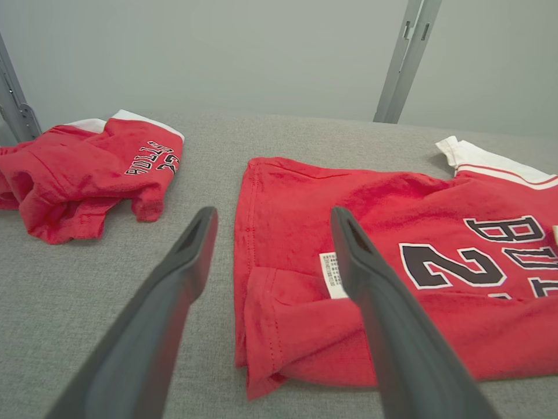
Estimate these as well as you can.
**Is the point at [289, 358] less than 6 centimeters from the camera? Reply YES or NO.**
NO

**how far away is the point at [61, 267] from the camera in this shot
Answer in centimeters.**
Approximately 21.0 centimeters

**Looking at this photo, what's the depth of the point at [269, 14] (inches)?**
Approximately 24.8 inches

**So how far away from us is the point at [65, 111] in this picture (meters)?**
Approximately 0.744 meters

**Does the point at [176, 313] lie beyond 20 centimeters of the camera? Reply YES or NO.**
NO

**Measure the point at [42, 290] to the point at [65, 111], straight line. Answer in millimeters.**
Approximately 771 millimeters

